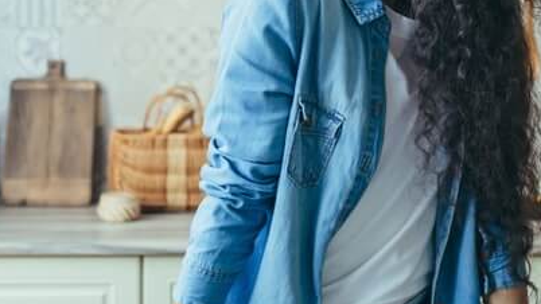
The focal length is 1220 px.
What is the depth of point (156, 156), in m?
2.914
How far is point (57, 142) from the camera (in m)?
3.125
